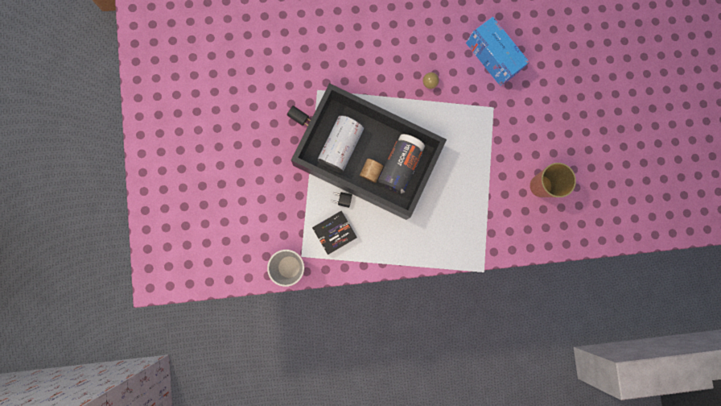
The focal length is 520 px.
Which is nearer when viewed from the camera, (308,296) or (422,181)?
(422,181)

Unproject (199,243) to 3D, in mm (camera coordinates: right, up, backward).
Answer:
(-375, -95, -1214)

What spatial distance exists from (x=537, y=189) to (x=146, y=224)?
0.919 m

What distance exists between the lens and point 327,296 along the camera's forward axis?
2.130 m

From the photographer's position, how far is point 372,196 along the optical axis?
117.2 centimetres

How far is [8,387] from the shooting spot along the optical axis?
1.715 m

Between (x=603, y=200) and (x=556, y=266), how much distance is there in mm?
985

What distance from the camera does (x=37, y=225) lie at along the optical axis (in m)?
2.096

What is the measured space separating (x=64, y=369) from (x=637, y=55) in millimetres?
2185

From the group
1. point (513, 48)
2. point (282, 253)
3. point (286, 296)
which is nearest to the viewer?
point (282, 253)

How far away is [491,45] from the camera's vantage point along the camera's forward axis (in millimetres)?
1229

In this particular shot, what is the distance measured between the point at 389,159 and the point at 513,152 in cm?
32.0

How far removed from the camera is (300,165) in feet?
3.875

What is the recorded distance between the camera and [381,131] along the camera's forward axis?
4.142 ft

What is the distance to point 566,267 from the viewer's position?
7.210ft

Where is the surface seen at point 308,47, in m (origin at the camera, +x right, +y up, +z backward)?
(-0.128, 0.381, -1.277)

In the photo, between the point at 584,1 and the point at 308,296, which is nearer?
the point at 584,1
